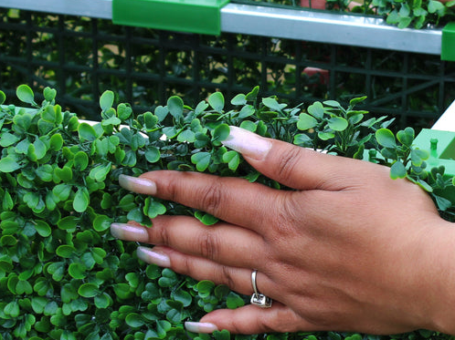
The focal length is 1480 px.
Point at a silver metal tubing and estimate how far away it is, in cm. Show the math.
Position in the image: (327, 28)
Edge pixels: (221, 15), (440, 43)
Size in the image = √((440 - 221)² + (43 - 15)²) = 221 px
Real size ≈ 15.6 cm
Distance = focal length · real size / size in the image = 1480 · 15.6 / 221 = 104.5 cm
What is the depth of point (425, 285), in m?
0.766
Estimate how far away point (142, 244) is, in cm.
84.0
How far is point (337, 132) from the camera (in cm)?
80.7
